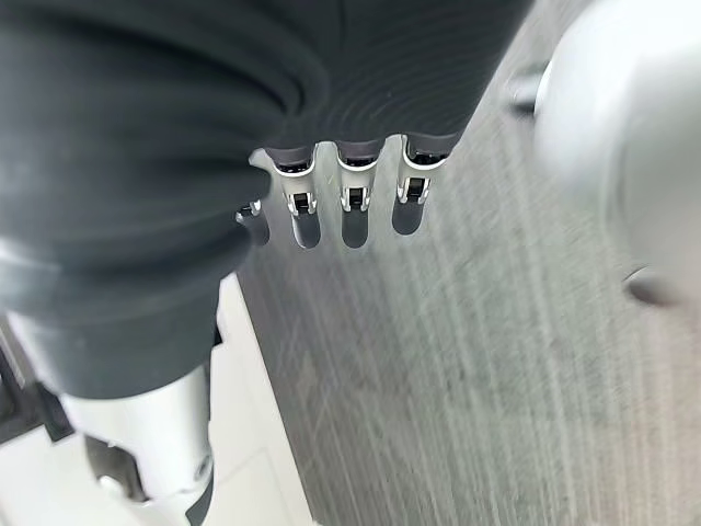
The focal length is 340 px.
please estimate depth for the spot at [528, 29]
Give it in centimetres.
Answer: 54.3 centimetres.
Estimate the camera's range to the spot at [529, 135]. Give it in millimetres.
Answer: 581 millimetres.
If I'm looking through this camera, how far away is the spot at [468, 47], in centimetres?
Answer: 6.5 centimetres.
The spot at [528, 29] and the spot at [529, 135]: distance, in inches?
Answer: 6.3 inches.
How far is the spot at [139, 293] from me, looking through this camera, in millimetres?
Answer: 51 millimetres.
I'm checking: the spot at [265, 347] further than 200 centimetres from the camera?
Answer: Nope.
